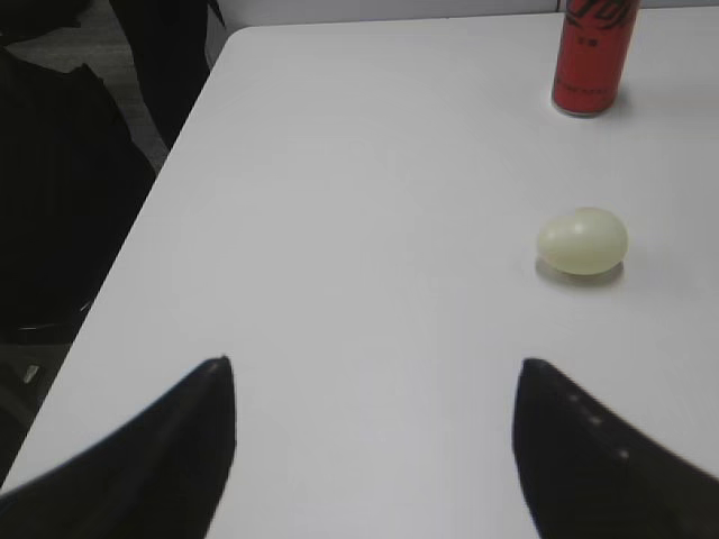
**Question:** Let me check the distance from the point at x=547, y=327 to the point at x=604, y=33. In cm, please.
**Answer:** About 24.1 cm apart.

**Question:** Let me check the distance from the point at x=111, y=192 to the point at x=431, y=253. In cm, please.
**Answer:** About 63.0 cm apart.

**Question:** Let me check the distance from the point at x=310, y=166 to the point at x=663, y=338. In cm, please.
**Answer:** About 29.8 cm apart.

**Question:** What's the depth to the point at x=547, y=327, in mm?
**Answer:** Maybe 365 mm.

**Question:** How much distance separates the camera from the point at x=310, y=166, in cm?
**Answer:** I'd estimate 48.4 cm.

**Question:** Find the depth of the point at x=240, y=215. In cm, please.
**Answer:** The point at x=240, y=215 sits about 45.3 cm away.

